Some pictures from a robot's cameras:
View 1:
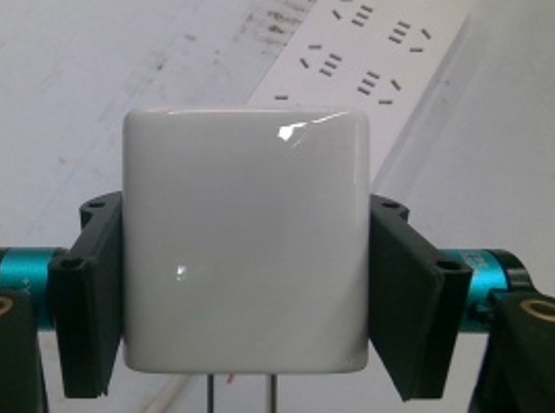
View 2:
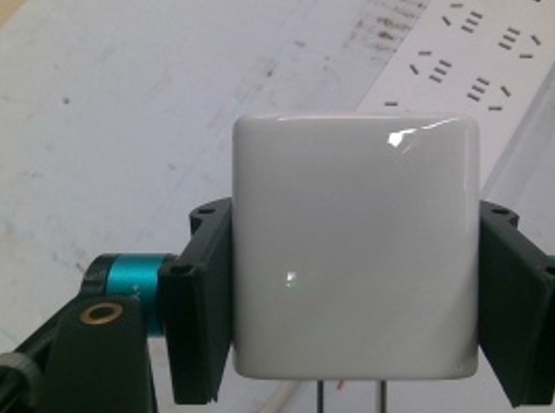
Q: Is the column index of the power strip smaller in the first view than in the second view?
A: Yes
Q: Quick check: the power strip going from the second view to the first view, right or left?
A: Left
